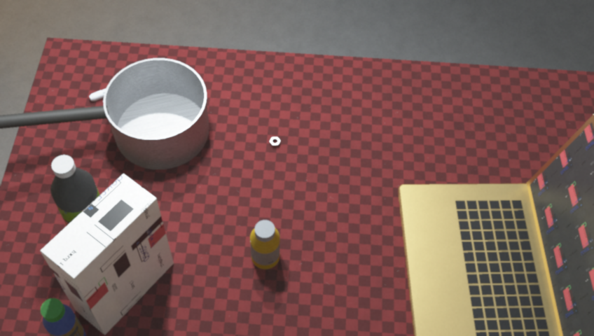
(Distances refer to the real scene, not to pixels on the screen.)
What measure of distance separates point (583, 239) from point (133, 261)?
654 millimetres

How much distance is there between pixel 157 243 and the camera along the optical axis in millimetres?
1107

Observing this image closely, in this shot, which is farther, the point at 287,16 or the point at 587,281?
the point at 287,16

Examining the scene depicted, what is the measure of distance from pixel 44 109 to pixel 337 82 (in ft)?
1.749

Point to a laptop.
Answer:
(505, 250)

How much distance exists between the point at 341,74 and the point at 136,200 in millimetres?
541

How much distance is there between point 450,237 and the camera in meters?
1.222

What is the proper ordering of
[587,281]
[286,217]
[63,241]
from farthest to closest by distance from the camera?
[286,217] > [587,281] > [63,241]

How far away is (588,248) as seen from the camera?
109.1cm

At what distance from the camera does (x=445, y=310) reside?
1.155 m

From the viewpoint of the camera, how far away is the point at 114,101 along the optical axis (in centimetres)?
130.0

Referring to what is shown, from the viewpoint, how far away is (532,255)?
1208 mm

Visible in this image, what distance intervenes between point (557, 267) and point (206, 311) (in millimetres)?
544

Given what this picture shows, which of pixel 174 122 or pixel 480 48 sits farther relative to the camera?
pixel 480 48

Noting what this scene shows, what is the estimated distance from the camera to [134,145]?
4.058ft

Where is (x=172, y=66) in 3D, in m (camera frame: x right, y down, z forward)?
(-0.216, -0.177, 1.308)

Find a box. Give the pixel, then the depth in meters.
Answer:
(111, 253), 1.003 meters

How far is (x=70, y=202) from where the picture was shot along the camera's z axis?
108.4 cm

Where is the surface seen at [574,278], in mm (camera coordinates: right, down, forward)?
(411, 164, 1118)
